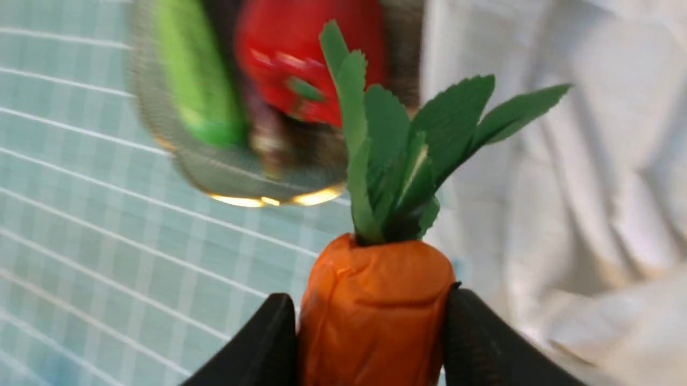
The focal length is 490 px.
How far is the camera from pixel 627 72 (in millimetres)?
252

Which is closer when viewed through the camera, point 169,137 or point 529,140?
point 529,140

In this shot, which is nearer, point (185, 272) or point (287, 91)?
point (287, 91)

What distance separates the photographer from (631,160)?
24.9 cm

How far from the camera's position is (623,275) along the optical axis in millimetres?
246

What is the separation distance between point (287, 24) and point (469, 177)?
0.414ft

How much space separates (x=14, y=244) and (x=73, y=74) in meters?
0.170

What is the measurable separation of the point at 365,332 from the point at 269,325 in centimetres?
1.8

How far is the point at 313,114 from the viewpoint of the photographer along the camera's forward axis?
268 mm

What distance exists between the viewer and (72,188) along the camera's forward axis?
1.377ft

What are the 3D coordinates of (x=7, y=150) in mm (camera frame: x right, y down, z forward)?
(-316, -44, 460)

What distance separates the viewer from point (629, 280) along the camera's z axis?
0.798 feet

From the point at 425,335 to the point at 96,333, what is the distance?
39.5 centimetres

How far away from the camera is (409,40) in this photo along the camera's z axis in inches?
11.40

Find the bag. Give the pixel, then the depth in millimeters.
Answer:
(590, 187), 255 millimeters

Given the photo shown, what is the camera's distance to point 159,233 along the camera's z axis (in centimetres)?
37.9

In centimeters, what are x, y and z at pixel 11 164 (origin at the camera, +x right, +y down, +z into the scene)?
(-31.1, -3.1, 45.7)

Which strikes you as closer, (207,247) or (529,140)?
(529,140)

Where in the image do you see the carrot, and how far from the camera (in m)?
(375,311), 0.090 m
